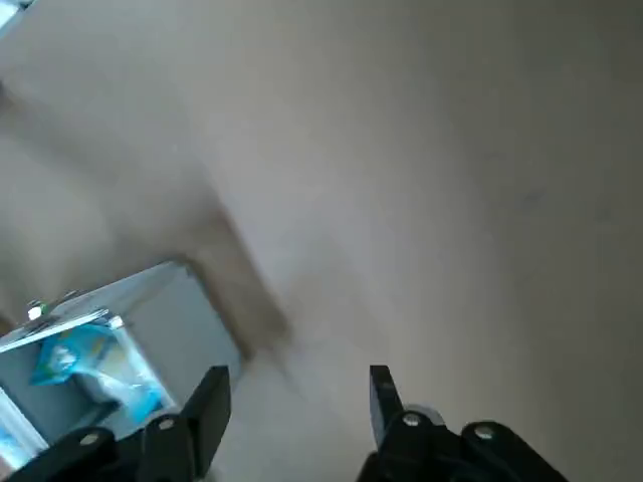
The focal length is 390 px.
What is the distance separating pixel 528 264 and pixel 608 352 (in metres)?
0.117

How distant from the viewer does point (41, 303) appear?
0.529 m

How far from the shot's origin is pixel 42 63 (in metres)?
0.389

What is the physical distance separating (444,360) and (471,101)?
0.256m

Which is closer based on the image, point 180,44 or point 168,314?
point 180,44

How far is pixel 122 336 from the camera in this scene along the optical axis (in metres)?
0.332

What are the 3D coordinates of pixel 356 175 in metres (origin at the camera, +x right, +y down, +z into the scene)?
(0.030, -0.061, 0.353)

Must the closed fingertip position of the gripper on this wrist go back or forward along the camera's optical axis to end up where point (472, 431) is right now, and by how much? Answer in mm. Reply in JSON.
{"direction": "back", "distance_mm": 56}

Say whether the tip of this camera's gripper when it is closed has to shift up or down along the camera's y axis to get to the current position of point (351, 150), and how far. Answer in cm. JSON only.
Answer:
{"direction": "up", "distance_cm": 13.7}

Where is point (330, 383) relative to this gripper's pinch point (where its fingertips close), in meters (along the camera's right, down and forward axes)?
(0.017, 0.110, 0.301)

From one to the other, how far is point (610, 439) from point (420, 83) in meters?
0.399

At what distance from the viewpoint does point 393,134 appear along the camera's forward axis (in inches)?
13.03

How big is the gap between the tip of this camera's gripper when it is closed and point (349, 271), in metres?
0.241

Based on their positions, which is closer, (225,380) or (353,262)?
(225,380)

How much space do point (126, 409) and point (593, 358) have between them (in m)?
0.540

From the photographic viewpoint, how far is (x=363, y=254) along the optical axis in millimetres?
382

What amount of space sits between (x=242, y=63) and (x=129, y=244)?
24.8 centimetres

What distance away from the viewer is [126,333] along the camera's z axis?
33.2cm

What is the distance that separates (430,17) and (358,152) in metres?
0.116

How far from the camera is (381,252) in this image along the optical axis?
14.80 inches

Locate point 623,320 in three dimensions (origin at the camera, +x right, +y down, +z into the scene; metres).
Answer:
(0.268, 0.070, 0.343)

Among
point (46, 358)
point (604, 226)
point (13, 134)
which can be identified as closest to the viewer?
point (604, 226)

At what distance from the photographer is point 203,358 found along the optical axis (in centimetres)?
40.4

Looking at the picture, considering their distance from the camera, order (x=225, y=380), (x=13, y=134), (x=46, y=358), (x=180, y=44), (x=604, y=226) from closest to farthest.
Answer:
(x=225, y=380) → (x=604, y=226) → (x=180, y=44) → (x=13, y=134) → (x=46, y=358)

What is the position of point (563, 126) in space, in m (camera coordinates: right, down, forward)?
(0.185, -0.090, 0.298)

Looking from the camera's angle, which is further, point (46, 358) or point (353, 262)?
point (46, 358)

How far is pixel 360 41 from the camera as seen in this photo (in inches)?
12.20
